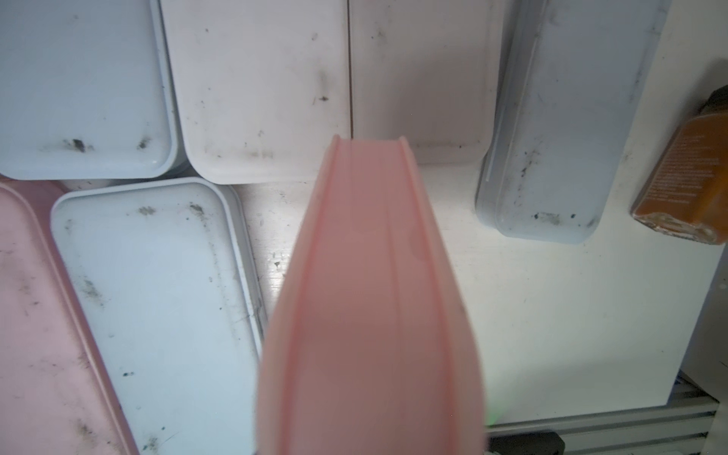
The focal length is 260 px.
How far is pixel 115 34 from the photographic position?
12.0 cm

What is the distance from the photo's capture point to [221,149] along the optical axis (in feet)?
0.446

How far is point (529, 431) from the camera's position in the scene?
0.268 m

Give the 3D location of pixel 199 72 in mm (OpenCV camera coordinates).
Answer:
(-81, -71, 128)

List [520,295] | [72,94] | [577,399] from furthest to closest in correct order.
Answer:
[577,399] → [520,295] → [72,94]

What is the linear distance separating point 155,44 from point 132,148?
4.9 centimetres

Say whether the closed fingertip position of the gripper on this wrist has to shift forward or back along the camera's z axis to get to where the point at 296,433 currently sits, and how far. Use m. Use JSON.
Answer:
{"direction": "back", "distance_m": 0.051}

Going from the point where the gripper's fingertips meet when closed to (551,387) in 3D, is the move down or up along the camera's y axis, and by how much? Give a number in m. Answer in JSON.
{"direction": "down", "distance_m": 0.103}

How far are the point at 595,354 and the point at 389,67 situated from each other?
12.73 inches

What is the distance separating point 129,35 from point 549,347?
372mm

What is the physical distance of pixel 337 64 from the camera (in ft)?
0.448

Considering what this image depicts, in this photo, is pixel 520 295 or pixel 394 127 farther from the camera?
pixel 520 295

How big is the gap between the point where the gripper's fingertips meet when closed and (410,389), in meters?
0.050

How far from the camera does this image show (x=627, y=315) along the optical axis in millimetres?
252

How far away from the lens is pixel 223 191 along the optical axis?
0.479ft

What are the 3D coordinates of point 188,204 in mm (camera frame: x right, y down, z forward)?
(-95, -10, 140)

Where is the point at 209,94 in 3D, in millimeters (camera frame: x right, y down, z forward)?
(-78, -62, 130)

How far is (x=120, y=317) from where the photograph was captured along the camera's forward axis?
14.6 cm

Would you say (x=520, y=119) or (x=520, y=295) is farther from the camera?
(x=520, y=295)

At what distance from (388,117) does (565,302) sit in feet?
0.761

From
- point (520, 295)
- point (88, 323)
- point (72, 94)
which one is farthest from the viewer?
point (520, 295)

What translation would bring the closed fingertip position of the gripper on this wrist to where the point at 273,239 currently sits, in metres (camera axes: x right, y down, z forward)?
(-0.063, -0.041, 0.085)

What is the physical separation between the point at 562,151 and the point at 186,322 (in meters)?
0.260

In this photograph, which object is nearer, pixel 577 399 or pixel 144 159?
pixel 144 159

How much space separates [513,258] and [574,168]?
77 millimetres

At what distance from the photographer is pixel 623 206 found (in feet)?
0.723

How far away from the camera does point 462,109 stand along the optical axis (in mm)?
150
